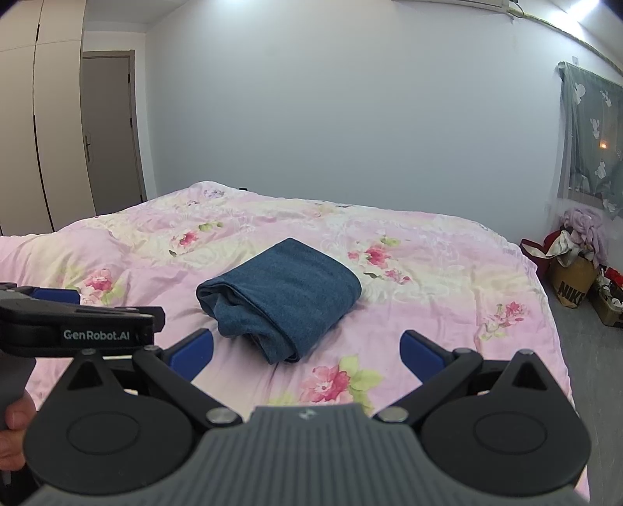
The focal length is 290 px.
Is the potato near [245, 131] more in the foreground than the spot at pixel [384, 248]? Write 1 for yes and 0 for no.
I don't see the potato anywhere in the frame.
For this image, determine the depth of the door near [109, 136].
Roughly 7.7 ft.
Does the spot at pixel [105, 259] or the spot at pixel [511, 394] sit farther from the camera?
Farther: the spot at pixel [105, 259]
